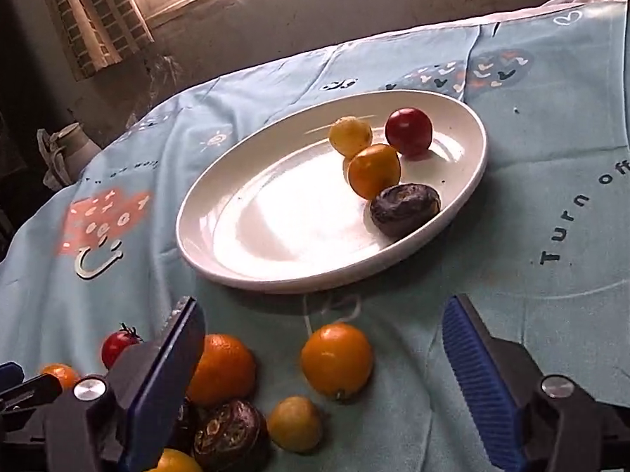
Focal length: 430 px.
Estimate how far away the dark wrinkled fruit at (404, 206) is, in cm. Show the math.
Physical span: about 4.3 cm
Edge pixels: (376, 224), (433, 189)
Apparent span = sqrt((433 - 376)^2 + (224 - 189)^2) = 67 px
Depth = focal length * physical span / apparent span = 430 * 4.3 / 67 = 27.6 cm
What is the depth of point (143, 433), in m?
0.07
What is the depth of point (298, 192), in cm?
37.4
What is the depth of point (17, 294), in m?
0.38
